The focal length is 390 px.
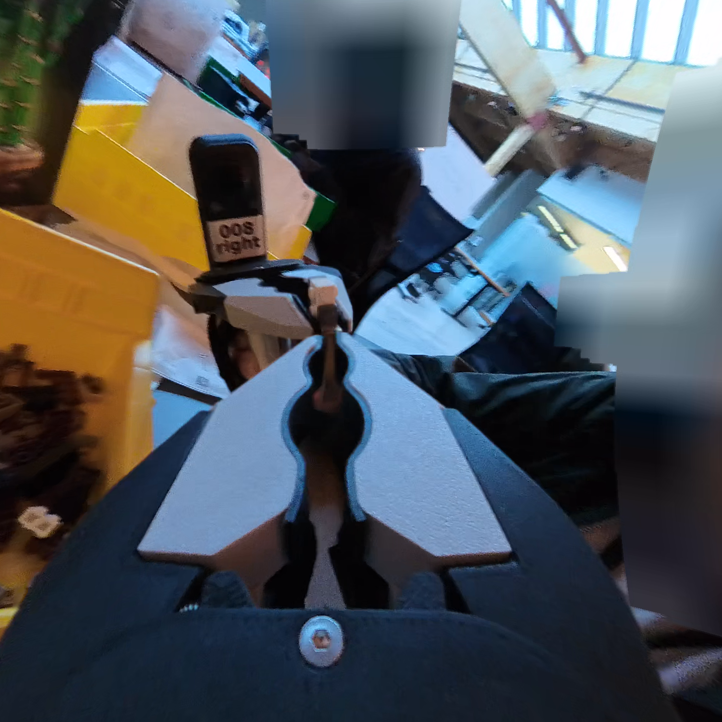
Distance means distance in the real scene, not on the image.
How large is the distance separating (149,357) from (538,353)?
1.77 metres

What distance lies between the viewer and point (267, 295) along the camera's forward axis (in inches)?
7.14

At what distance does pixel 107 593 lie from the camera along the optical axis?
2.19 inches

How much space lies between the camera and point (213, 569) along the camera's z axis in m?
0.06

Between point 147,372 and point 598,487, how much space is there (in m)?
0.42

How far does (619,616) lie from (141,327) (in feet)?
1.00

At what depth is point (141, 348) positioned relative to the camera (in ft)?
0.90

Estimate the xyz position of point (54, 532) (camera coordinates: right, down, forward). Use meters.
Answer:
(-0.165, 0.092, 0.193)

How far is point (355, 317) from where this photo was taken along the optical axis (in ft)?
4.59

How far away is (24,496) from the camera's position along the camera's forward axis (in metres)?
0.20

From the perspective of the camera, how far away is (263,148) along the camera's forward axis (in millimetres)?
540

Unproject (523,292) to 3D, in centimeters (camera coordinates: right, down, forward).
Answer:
(77.2, -32.4, 192.8)

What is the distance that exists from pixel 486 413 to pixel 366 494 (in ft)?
1.38

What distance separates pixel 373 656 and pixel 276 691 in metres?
0.01

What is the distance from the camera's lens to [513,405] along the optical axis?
463 mm

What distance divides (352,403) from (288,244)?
55.2cm

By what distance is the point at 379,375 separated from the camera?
10.9 centimetres

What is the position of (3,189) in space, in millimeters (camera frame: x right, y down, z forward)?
(-296, -142, 303)
